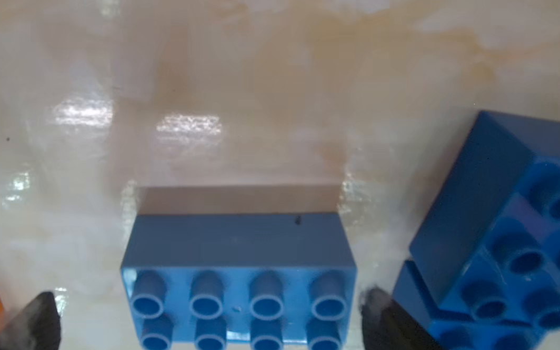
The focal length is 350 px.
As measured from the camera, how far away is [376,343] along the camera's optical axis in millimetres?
113

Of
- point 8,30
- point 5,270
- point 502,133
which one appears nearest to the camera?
point 8,30

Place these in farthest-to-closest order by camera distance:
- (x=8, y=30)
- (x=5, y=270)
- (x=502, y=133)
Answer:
(x=5, y=270) → (x=502, y=133) → (x=8, y=30)

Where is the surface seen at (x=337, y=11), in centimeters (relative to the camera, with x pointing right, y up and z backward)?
(1.3, 3.6, -8.3)

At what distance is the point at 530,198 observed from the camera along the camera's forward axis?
9.4cm

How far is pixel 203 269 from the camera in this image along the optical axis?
10.0 cm

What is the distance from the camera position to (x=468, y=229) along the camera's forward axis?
0.105 metres

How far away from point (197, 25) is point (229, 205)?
54 mm

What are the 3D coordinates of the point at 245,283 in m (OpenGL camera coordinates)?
(-0.010, -0.027, -0.104)

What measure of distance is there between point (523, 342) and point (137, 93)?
12.6 centimetres

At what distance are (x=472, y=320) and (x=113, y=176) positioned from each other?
0.357 feet

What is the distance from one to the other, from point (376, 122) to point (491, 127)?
0.026m

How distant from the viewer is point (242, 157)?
0.104 meters

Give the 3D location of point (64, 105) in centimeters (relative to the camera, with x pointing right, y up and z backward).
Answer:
(-5.9, 1.7, -8.7)

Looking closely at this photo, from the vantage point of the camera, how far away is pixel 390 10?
0.085m

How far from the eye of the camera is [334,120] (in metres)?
0.100

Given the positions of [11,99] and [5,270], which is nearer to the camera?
[11,99]

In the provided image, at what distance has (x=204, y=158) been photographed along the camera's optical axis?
10.2 cm

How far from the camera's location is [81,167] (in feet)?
0.323

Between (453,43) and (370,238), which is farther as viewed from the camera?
(370,238)

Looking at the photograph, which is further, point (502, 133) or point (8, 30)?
point (502, 133)

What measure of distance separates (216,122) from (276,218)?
0.036 meters
